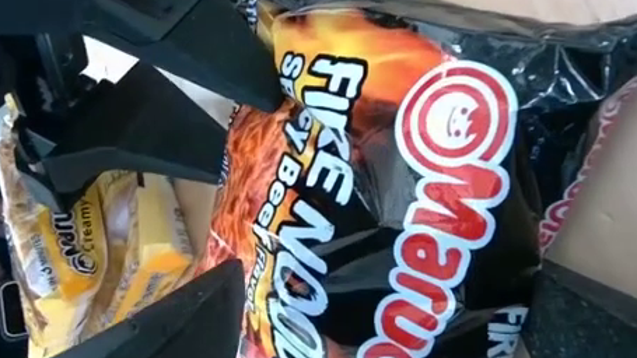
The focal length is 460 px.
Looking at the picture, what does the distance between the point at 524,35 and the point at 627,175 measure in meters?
0.036

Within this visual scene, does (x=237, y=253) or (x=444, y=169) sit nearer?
(x=444, y=169)

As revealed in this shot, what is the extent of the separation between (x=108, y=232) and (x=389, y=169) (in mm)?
158

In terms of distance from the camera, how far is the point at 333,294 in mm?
96

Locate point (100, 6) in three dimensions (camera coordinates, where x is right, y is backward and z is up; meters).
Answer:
(-0.050, -0.108, 0.040)

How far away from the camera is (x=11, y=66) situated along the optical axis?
0.146 m

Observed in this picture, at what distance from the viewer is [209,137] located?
0.162 metres

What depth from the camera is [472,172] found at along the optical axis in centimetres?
7.8

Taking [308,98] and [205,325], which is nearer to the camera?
[205,325]

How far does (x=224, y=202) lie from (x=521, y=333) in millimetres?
82

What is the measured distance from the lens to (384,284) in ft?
0.290

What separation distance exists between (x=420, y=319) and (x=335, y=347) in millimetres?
22

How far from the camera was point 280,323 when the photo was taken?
0.108 meters

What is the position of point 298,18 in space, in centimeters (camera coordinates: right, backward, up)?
(-0.4, -10.6, 3.6)

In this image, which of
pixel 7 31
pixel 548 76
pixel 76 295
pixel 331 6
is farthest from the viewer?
pixel 76 295

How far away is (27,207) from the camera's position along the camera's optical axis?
0.643 feet

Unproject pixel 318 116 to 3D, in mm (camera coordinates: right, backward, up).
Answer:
(0, -100, 13)

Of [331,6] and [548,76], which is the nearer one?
[548,76]

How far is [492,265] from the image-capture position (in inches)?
3.18

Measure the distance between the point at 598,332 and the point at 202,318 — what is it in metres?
0.067

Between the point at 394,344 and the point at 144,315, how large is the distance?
47 mm

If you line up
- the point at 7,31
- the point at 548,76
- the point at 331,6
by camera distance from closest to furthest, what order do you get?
1. the point at 548,76
2. the point at 331,6
3. the point at 7,31

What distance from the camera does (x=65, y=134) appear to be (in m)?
0.162
